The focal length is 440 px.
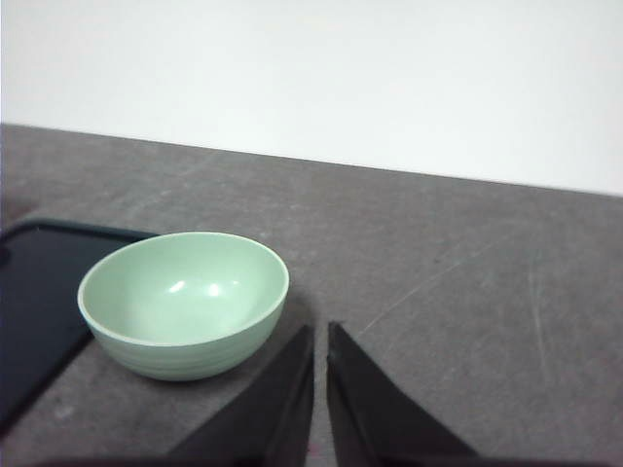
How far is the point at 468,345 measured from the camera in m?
0.35

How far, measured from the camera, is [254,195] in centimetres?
58.5

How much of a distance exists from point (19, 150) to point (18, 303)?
1.375 feet

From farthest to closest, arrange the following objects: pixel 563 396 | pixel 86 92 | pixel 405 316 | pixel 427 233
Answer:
pixel 86 92
pixel 427 233
pixel 405 316
pixel 563 396

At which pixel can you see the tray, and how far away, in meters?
(30, 291), 0.363 meters

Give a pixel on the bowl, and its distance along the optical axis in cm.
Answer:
[183, 301], 36.2 cm

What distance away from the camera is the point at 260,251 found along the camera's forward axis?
1.157 ft

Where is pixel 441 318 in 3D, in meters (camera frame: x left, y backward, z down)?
(-0.104, -0.377, 0.074)

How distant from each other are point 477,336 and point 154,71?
631mm

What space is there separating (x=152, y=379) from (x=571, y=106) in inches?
26.09

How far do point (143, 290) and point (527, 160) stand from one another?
59.9 centimetres

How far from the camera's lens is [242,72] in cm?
69.3

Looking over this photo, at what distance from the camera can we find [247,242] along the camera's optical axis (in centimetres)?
35.9

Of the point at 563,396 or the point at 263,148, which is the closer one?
the point at 563,396

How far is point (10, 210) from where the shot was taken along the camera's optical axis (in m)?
0.49

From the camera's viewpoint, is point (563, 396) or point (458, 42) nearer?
point (563, 396)

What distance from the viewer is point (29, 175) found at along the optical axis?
582 millimetres

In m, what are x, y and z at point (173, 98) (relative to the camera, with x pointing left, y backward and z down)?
(0.240, -0.726, -0.220)

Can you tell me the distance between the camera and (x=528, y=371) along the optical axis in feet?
1.08
